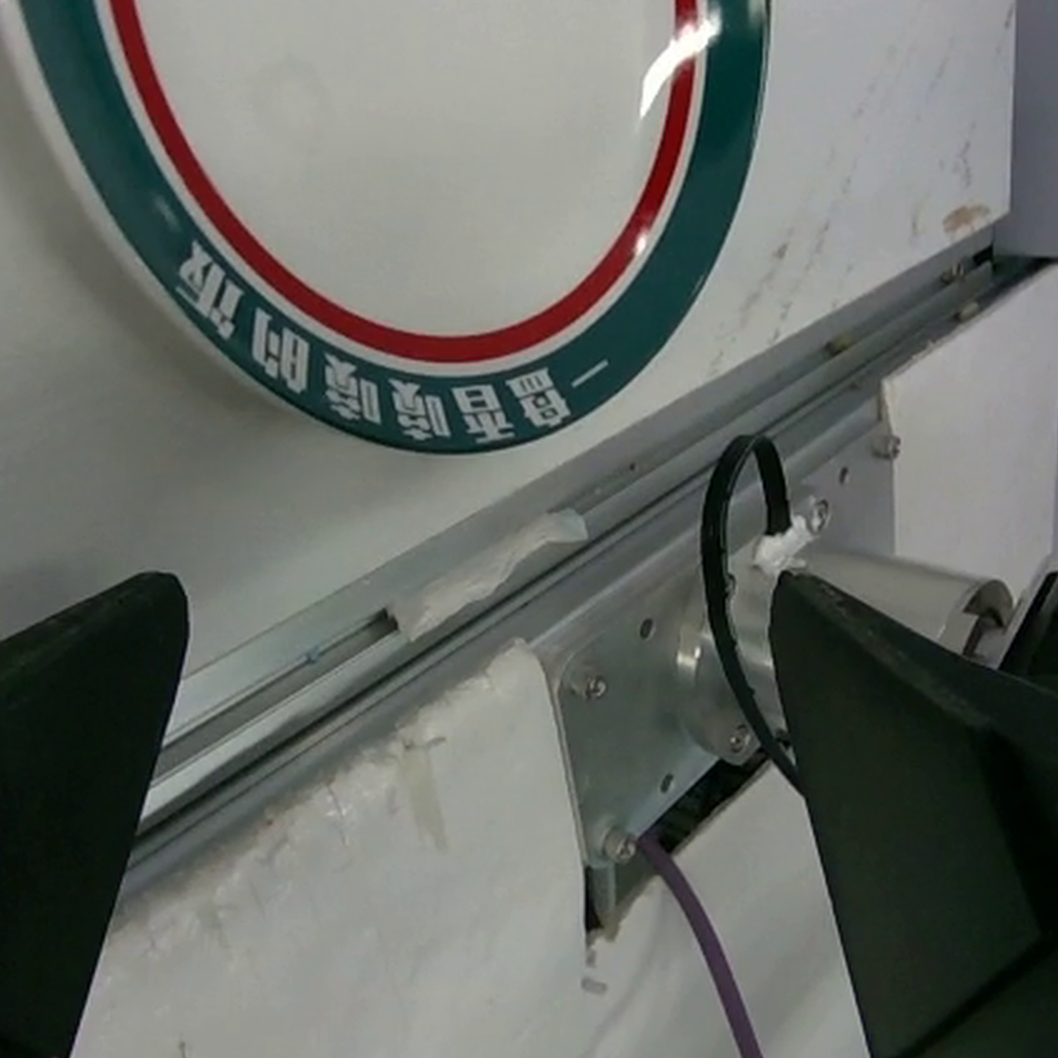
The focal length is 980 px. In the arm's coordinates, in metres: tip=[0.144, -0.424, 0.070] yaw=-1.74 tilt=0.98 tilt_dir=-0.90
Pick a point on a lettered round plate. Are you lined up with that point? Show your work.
Lettered round plate: at (413, 131)
Spot straight below the gripper: (237, 517)
Gap right in the picture ≈ 0.046 m
Gap up in the picture ≈ 0.079 m
Picture right, in the arm's axes = (cos(yaw), sin(yaw)) = (cos(-1.74), sin(-1.74)) = (-0.168, -0.986)
Picture up, in the arm's axes = (-sin(yaw), cos(yaw)) = (0.986, -0.168)
Move = gap right × picture right + gap up × picture up = 0.046 × (-0.168, -0.986) + 0.079 × (0.986, -0.168) = (0.070, -0.059) m
Goal = tip + move = (0.144, -0.424) + (0.070, -0.059) = (0.214, -0.483) m
Length of the move = √(0.070² + (-0.059)²) = 0.092 m
Lined up (within 0.02 m)? 0.092 ≥ 0.02, so no
